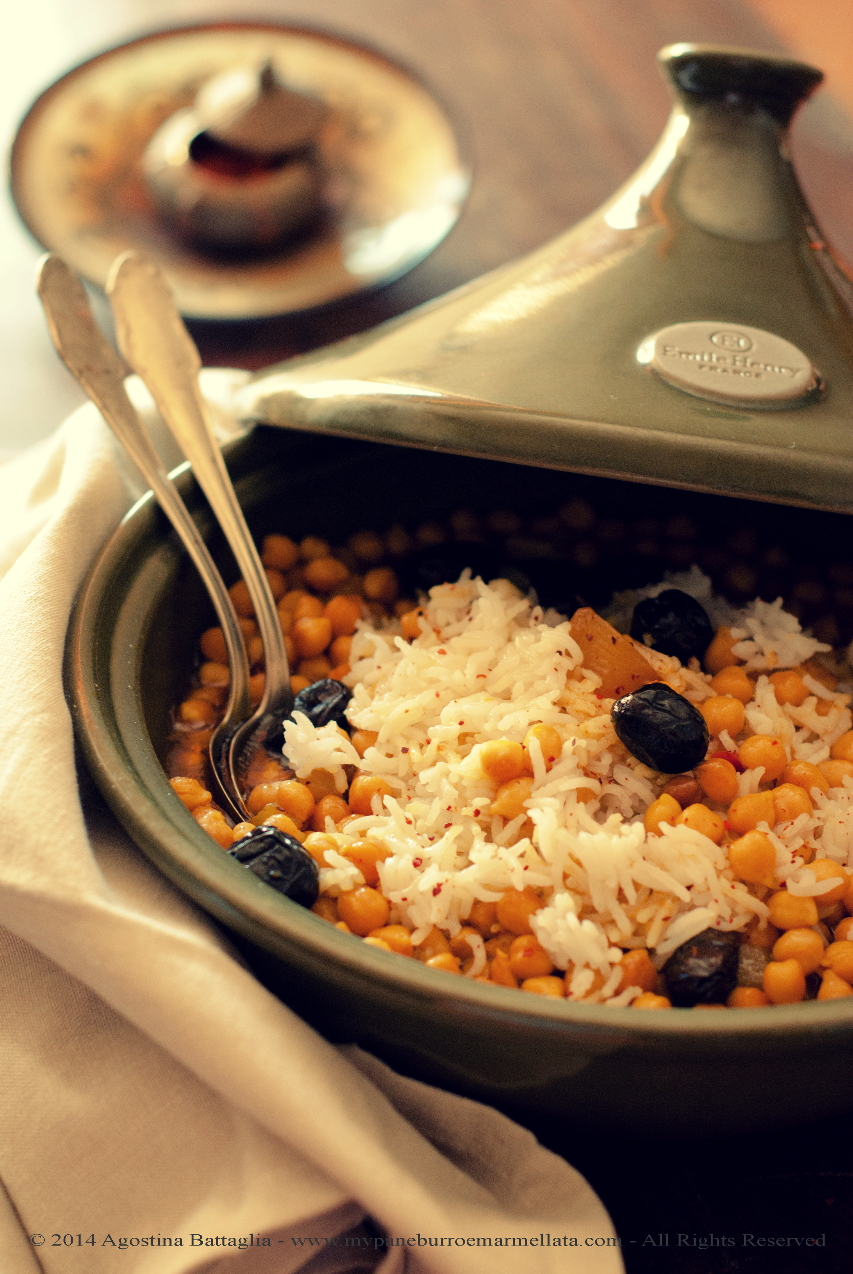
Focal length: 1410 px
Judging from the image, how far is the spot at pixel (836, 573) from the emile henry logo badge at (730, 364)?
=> Approximately 0.088 meters.
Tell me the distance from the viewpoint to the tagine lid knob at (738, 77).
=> Approximately 0.405 meters.
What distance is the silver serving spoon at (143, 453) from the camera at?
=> Approximately 0.386 meters.
